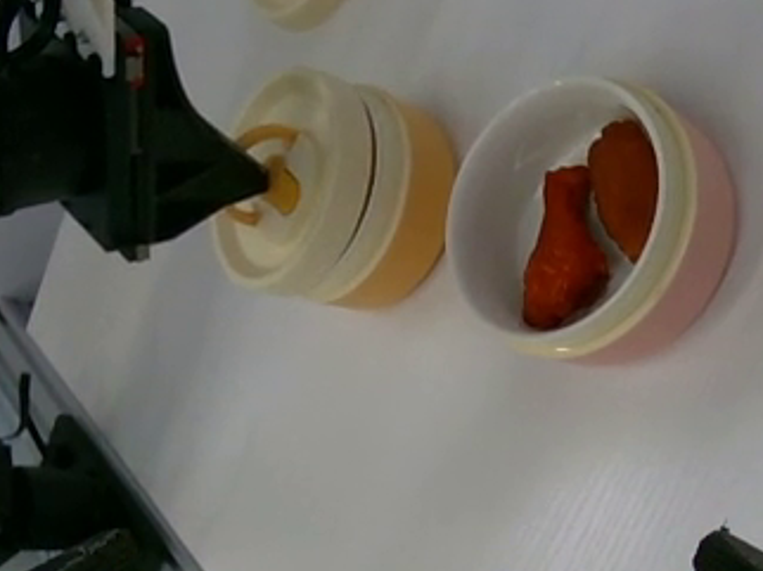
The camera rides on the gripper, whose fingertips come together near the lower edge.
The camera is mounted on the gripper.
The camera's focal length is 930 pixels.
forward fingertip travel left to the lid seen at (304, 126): 33.5 cm
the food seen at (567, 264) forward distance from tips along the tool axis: 21.5 cm
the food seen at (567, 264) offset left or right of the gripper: right 6.0 cm
